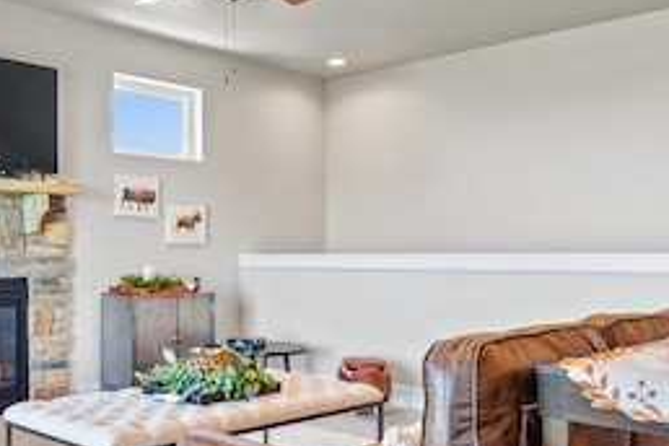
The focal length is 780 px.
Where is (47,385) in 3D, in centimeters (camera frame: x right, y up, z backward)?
(-194, -110, -501)

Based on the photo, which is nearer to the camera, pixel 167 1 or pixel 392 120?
pixel 167 1

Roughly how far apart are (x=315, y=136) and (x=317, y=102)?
0.31 meters

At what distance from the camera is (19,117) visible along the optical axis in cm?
489

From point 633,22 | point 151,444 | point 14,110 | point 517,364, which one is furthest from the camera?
point 633,22

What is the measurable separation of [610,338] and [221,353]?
1.98 m

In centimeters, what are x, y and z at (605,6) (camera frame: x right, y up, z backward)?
(169, 138, -574)

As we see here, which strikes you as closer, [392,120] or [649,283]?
[649,283]

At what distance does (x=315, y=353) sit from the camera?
20.4ft

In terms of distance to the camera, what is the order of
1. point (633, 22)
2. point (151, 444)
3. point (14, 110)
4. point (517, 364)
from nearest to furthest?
point (517, 364) < point (151, 444) < point (14, 110) < point (633, 22)

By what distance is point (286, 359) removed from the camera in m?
6.29

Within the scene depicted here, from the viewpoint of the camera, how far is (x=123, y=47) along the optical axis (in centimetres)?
569

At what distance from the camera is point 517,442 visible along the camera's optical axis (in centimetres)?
155

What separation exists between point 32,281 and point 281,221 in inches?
99.4

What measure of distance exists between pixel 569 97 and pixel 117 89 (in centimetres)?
328

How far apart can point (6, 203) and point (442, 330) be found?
3.09 m

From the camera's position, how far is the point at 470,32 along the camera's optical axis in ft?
20.2

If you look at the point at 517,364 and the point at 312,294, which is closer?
the point at 517,364

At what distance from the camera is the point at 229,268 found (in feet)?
21.3

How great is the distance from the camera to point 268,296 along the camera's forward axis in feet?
21.3

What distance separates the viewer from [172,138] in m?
6.18

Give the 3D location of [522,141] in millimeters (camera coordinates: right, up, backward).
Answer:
(1354, 590, -6422)

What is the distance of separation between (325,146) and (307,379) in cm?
404
